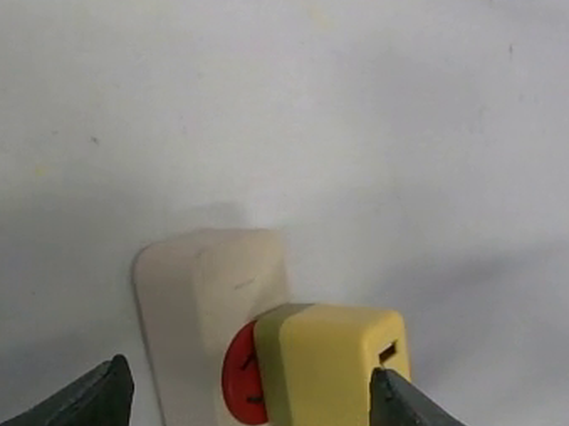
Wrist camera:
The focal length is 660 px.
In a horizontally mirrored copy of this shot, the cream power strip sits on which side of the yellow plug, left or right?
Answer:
Right
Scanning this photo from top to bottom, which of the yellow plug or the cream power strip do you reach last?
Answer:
The yellow plug
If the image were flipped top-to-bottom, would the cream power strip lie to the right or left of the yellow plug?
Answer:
Left
